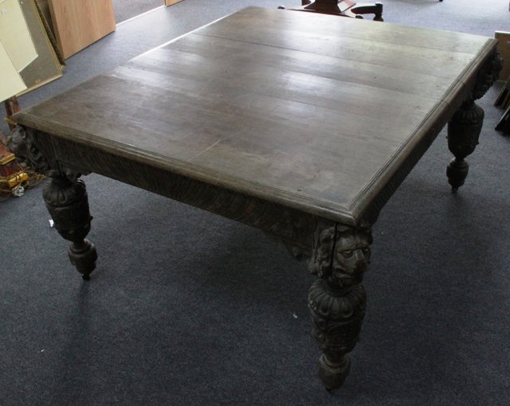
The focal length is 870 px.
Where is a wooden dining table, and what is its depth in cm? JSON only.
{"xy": [272, 138], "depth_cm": 331.7}
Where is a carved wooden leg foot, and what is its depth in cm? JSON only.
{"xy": [339, 298], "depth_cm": 320.6}
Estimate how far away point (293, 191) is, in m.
3.00
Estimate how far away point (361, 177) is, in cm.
305.9
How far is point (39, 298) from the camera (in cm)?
411.9
